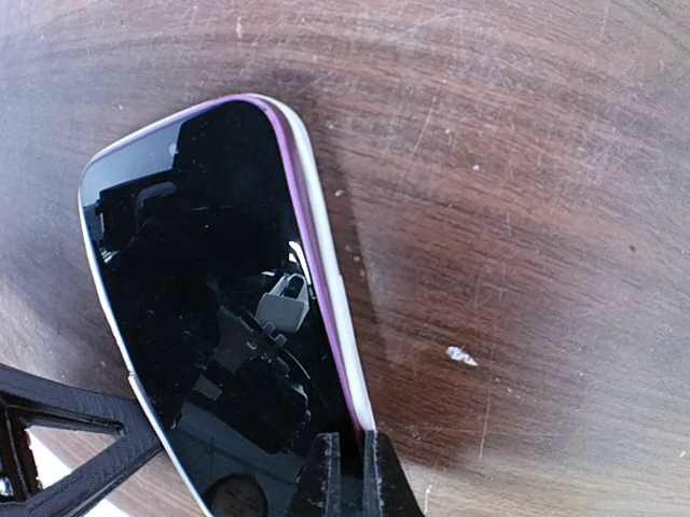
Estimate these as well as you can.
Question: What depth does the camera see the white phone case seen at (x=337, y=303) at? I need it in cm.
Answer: Its depth is about 7.9cm.

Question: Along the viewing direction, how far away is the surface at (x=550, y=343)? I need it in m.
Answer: Around 0.075m.

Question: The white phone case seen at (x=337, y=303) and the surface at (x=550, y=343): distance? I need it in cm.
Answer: Looks like 5.0cm.

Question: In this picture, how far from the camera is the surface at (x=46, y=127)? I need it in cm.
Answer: Roughly 9.2cm.

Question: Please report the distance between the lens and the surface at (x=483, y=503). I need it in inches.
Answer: 3.5in or so.

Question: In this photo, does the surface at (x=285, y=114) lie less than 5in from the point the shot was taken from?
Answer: yep

